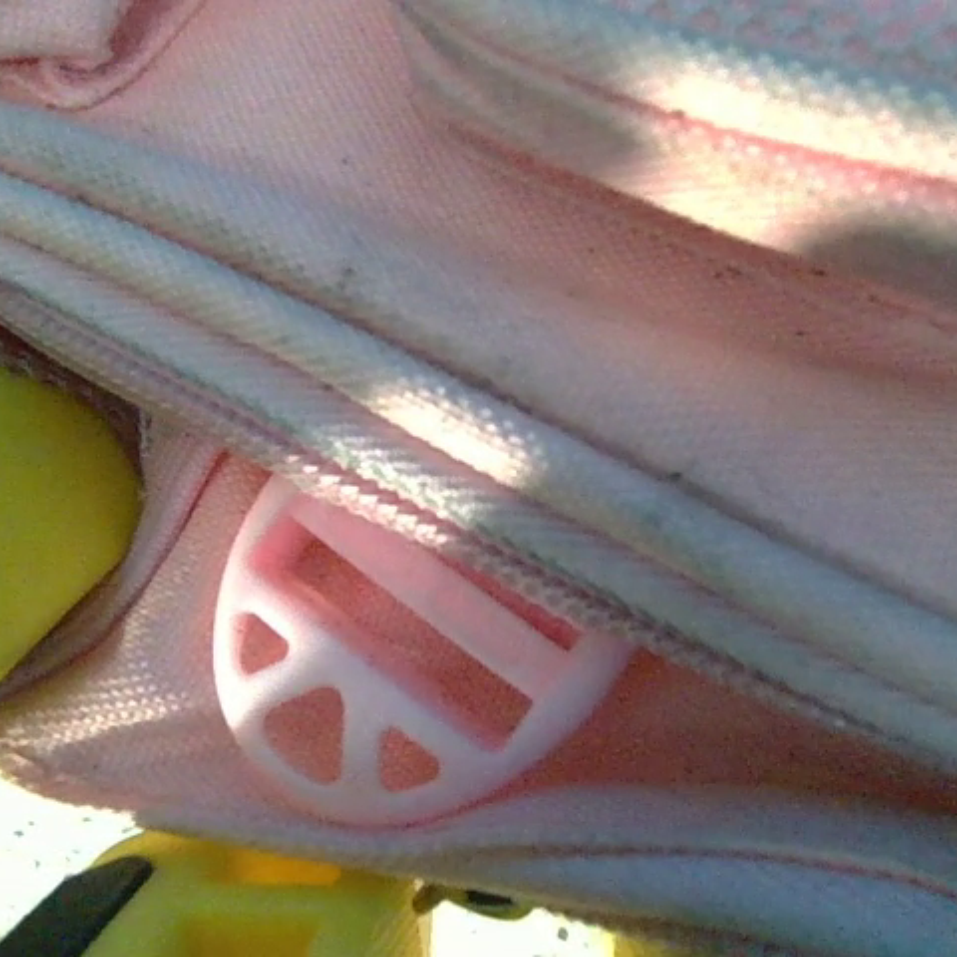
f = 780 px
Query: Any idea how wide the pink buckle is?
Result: I'd say 1.3 inches.
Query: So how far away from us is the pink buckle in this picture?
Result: It's roughly 2.8 inches from the lens.
